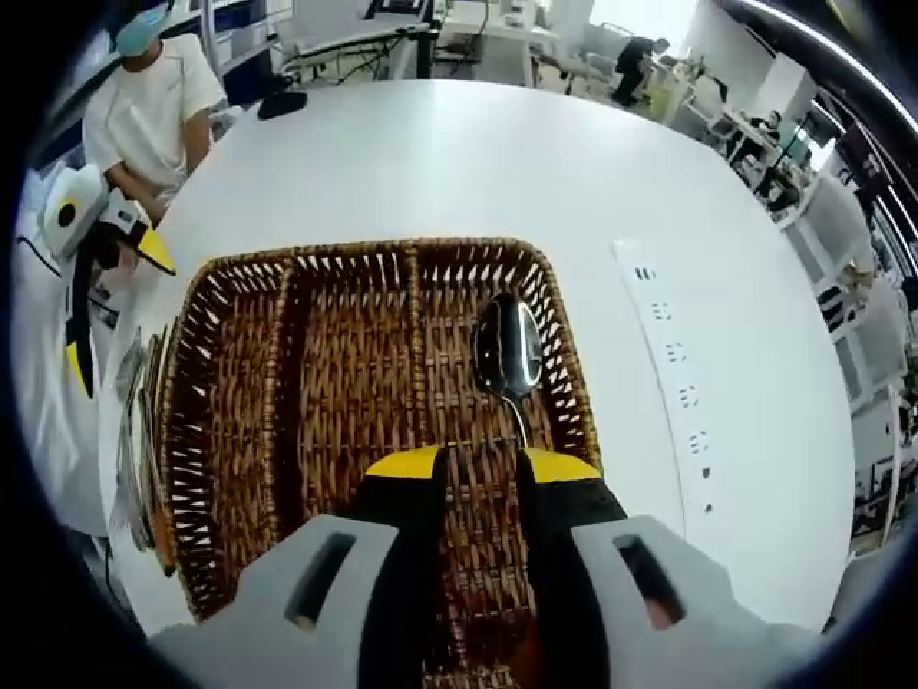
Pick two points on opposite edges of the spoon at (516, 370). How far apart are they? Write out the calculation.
Physical size ≈ 3.9 cm
Opposite edges: (474, 370), (541, 370)
Size in pixels = 541 - 474 = 67 px
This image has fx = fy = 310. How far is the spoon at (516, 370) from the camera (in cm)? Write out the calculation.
Distance = focal length * physical size / size in pixels = 310 * 3.9 / 67 = 18.0 cm
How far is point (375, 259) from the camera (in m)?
0.180
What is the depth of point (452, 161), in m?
0.304
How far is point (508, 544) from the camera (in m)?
0.138
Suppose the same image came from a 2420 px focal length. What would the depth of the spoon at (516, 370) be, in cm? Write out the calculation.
Distance = focal length * physical size / size in pixels = 2420 * 3.9 / 67 = 140.9 cm
